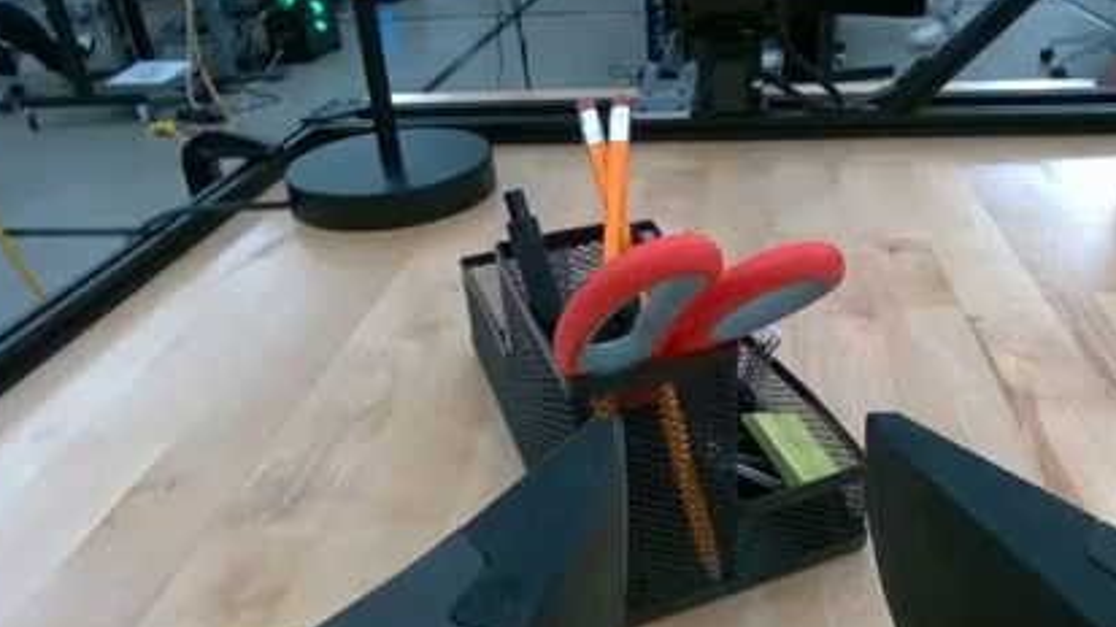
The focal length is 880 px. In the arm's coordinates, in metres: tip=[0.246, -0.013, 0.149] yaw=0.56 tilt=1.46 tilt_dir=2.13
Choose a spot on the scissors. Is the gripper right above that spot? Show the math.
Scissors: pixel (709, 306)
Where the gripper would land: below the image
Gap right in the image ~ 0.001 m
Gap up in the image ~ 0.100 m
Image right, in the arm's axes = (cos(yaw), sin(yaw)) = (cos(0.56), sin(0.56)) = (0.847, 0.531)
Image up, in the arm's axes = (-sin(yaw), cos(yaw)) = (-0.531, 0.847)
Move = gap right * image right + gap up * image up = 0.001 * (0.847, 0.531) + 0.100 * (-0.531, 0.847) = (-0.052, 0.085) m
Goal = tip + move = (0.246, -0.013) + (-0.052, 0.085) = (0.194, 0.072) m
Length of the move = sqrt((-0.052)**2 + 0.085**2) = 0.100 m
Lined up (within 0.02 m)? 0.100 >= 0.02, so no
